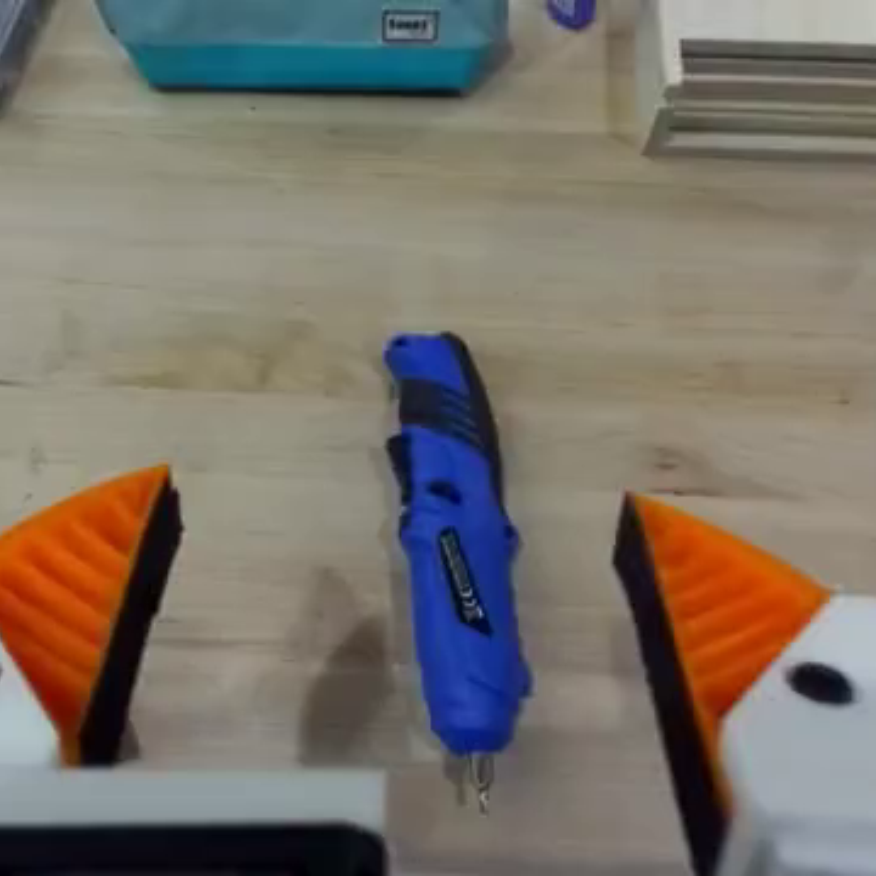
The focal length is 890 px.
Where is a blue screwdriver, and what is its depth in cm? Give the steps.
Pixel: (446, 461)
Endpoints: (429, 336), (493, 776)
Apparent size = √((493 - 429)² + (776 - 336)²) = 445 px
Real size ≈ 21.4 cm
Depth = focal length · real size / apparent size = 890 · 21.4 / 445 = 42.8 cm
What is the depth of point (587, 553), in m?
0.45
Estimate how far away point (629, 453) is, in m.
0.47
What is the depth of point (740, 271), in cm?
50.7
